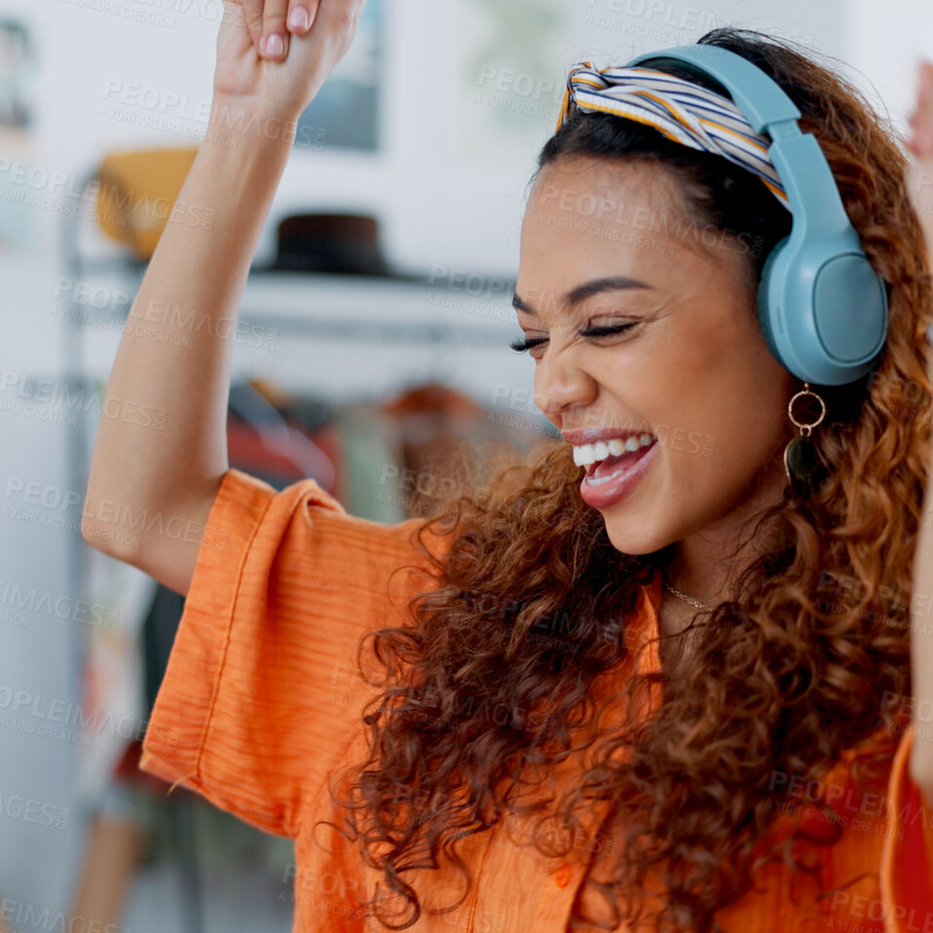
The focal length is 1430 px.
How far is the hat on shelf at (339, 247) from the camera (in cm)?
267.2
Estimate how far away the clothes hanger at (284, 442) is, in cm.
251.2
